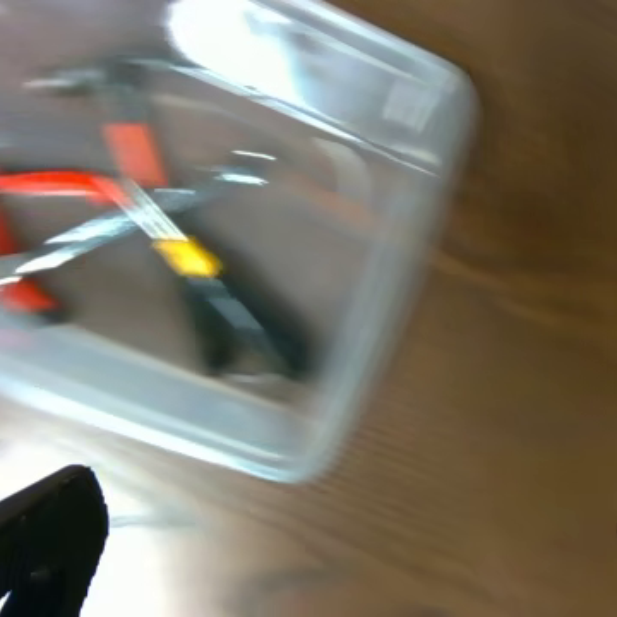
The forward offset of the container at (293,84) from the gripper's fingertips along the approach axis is 27.2 centimeters.
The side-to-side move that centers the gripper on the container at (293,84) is 3.7 centimeters to the left.
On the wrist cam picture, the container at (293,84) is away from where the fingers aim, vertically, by 5.4 centimeters up.
